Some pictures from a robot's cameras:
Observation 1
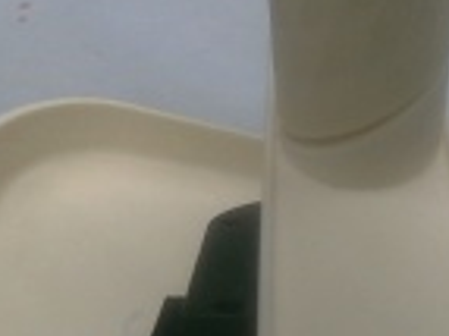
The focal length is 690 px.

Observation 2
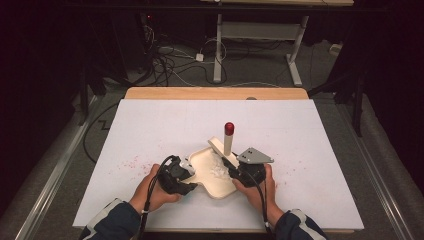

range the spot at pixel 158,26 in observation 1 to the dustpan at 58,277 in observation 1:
15cm
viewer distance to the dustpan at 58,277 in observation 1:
18cm
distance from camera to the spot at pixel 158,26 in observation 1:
30cm
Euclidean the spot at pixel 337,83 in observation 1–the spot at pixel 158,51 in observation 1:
20cm
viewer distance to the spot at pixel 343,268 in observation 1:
8cm
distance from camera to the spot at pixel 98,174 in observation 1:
20cm
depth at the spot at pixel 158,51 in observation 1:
28cm
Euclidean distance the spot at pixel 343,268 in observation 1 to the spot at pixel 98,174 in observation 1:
13cm
